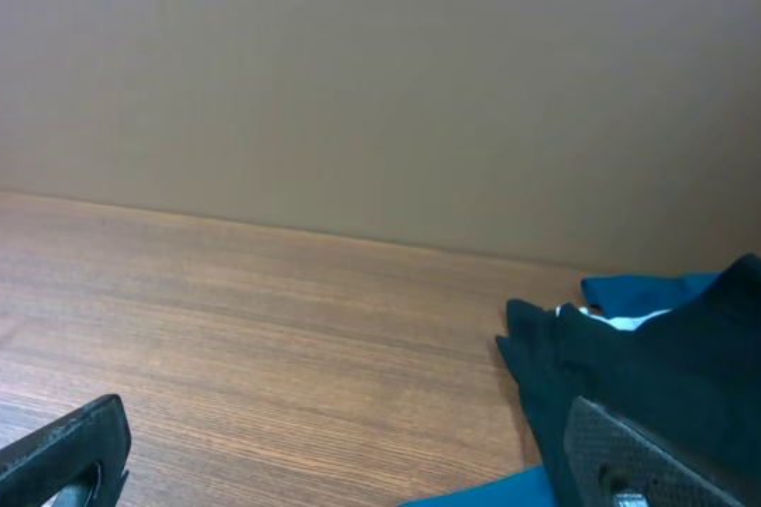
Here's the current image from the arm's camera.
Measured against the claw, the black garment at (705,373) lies right.
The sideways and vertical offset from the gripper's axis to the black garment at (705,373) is 27.7cm to the right and 16.8cm down.
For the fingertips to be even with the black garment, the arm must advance 22.0cm.
